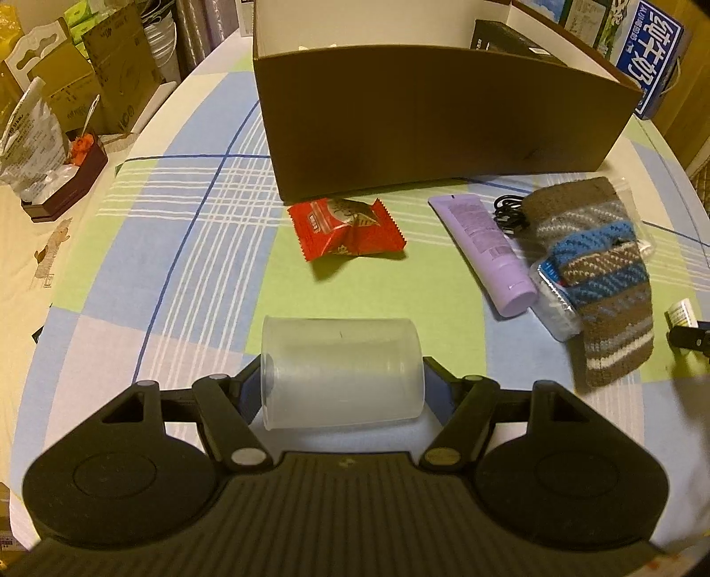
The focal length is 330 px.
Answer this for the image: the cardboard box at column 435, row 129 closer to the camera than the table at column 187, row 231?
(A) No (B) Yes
(B) Yes

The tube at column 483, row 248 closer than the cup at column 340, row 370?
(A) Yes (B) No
(B) No

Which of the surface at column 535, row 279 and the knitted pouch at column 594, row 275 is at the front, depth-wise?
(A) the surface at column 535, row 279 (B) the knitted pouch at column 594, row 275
(B) the knitted pouch at column 594, row 275

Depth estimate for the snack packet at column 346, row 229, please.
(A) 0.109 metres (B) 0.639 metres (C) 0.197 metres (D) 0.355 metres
(C) 0.197 metres

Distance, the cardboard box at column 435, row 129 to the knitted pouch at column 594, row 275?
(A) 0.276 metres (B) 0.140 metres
(B) 0.140 metres

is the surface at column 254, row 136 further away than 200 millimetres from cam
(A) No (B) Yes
(B) Yes

